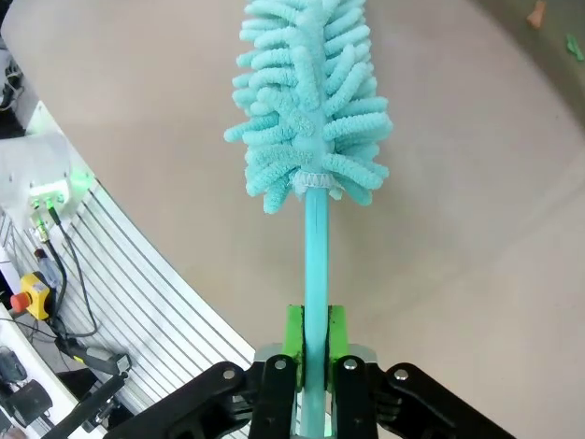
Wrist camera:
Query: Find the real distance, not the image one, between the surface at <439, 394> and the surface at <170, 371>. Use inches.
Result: Best guess: 23.6 inches.
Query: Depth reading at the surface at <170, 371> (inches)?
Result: Close to 22.2 inches.
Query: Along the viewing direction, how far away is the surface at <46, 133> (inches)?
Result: 19.9 inches.
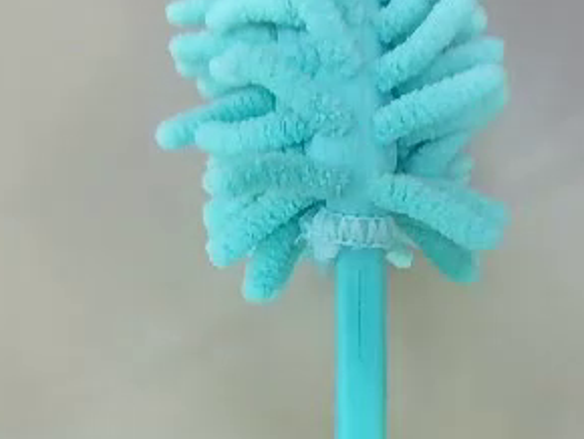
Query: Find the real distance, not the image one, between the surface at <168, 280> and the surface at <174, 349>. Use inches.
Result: Best guess: 1.3 inches.
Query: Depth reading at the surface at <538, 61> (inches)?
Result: Close to 12.3 inches.
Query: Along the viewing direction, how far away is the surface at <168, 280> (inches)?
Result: 13.4 inches.
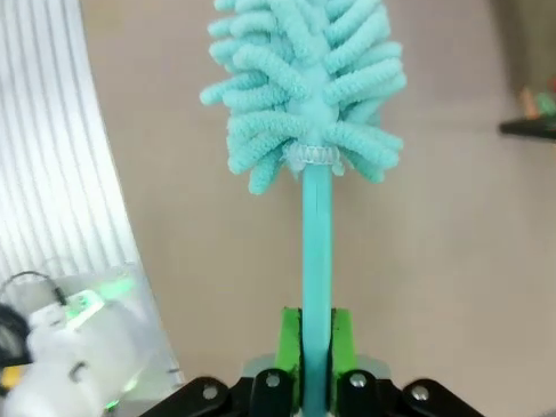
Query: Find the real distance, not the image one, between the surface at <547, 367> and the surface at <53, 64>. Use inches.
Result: Best guess: 31.6 inches.
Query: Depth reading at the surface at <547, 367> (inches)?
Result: Close to 16.7 inches.
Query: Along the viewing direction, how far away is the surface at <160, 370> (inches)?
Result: 24.0 inches.
